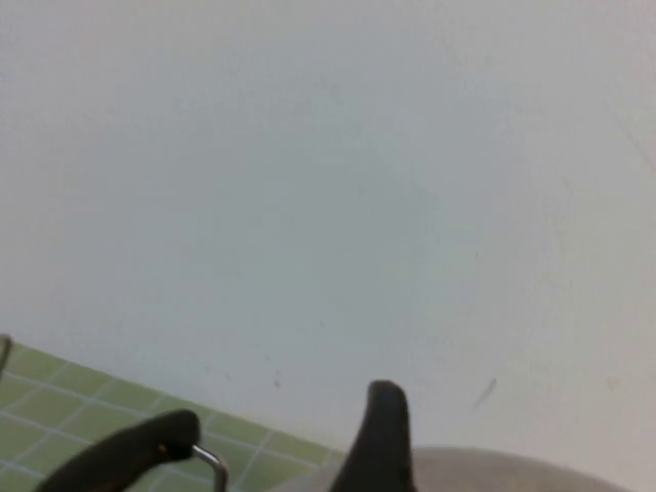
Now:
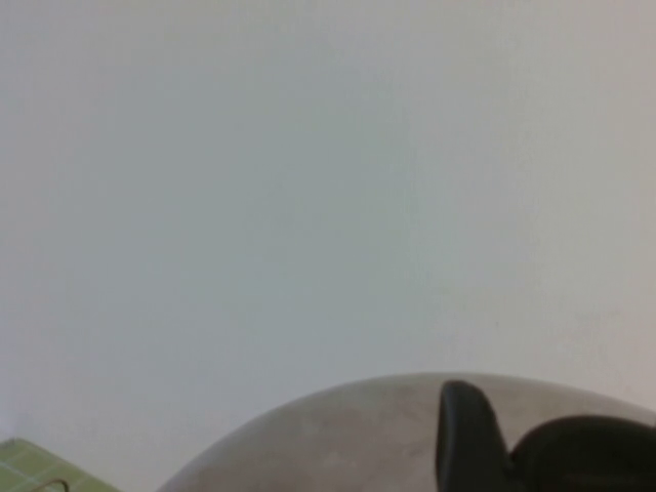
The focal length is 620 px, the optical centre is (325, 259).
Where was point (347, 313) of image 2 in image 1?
[246, 33]
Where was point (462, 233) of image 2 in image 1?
out of view
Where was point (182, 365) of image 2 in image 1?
[35, 146]
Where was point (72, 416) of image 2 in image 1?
out of view
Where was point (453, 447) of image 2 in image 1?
on the gripper
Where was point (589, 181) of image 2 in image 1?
out of view
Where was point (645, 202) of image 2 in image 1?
out of view
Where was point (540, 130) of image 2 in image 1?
out of view
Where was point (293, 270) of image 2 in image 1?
out of view
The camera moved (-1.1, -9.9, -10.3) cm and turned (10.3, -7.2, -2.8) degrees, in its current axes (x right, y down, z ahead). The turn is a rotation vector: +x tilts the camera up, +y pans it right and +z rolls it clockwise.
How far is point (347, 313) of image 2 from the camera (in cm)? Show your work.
In image 1: (246, 33)
Lens distortion: small
Without the rotation = (246, 33) rotated by (-10.3, 7.2, 2.8) degrees = (334, 152)
Parallax in y = 152 − 313 = -161 px
Pixels from centre = 152 − 259 = -107 px
Depth = (focal length × move down − pixels from centre × move ahead) / parallax = (620 × (-9.9) − (-107) × (-10.3)) / (-161) = (-6138 − 1102.1) / (-161) = -7240.1 / (-161) = 45.0 cm
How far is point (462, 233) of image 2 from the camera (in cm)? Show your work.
In image 1: out of view, so can't triangulate
Estimated depth ≈ 39.2 cm
